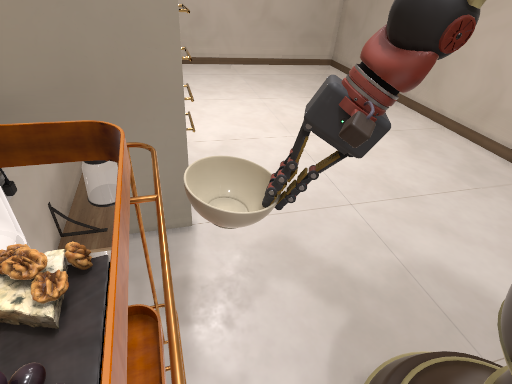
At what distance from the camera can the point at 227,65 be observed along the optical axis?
3697 mm

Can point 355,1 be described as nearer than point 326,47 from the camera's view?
Yes

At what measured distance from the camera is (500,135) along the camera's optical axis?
2.119 metres

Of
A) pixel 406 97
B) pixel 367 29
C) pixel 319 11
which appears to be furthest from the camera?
pixel 319 11

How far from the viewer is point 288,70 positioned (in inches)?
146.27

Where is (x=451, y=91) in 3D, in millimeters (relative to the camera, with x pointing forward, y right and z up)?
(2444, 1574, 809)

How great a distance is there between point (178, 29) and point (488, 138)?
2.309m

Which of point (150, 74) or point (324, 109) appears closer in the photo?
point (324, 109)

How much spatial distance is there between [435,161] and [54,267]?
2.231 m

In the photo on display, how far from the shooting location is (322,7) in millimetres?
3672

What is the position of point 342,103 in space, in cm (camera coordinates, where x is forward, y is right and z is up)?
(34.5, 9.8, 10.0)

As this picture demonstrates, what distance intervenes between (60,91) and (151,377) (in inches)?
31.85

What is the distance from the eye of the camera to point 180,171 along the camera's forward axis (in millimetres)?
1150

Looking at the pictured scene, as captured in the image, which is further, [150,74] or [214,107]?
[214,107]

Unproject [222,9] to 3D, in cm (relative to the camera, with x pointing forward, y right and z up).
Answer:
(339.6, -37.5, 204.2)

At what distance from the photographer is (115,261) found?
8.89 inches

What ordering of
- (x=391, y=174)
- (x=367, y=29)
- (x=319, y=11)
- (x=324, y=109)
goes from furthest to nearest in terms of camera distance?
(x=319, y=11)
(x=367, y=29)
(x=391, y=174)
(x=324, y=109)

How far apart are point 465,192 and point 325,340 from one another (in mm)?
1314

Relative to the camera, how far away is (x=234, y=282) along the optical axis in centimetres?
109.3

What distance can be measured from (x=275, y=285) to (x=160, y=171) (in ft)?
1.948

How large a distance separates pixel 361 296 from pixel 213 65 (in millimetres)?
3307

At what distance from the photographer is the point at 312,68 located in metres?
3.894

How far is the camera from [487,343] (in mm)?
972
